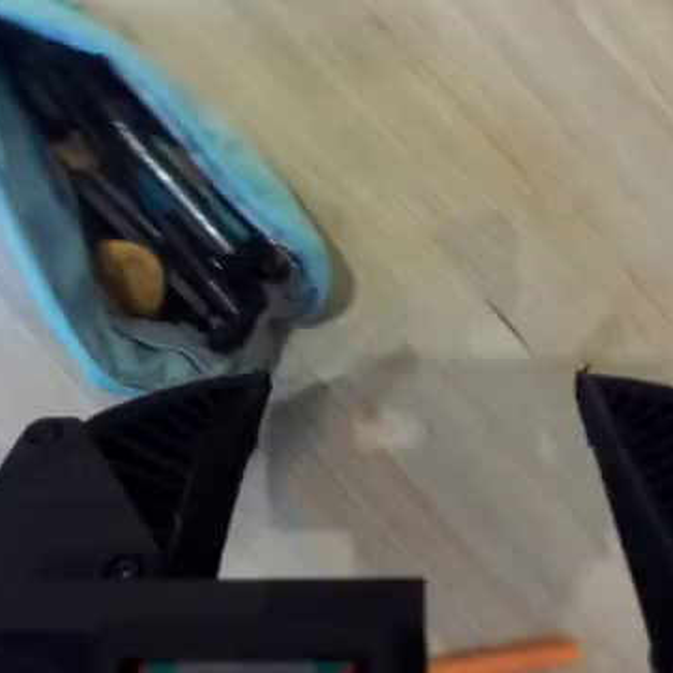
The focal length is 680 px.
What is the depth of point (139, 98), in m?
0.305
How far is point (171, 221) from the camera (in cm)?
31.4
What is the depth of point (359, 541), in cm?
34.7
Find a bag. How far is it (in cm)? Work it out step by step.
Location: (139, 356)
Edges: (7, 233), (211, 116)
Apparent size = √((211 − 7)² + (233 − 116)²) = 235 px
Actual size ≈ 9.5 cm
Depth = focal length × actual size / apparent size = 680 × 9.5 / 235 = 27.5 cm
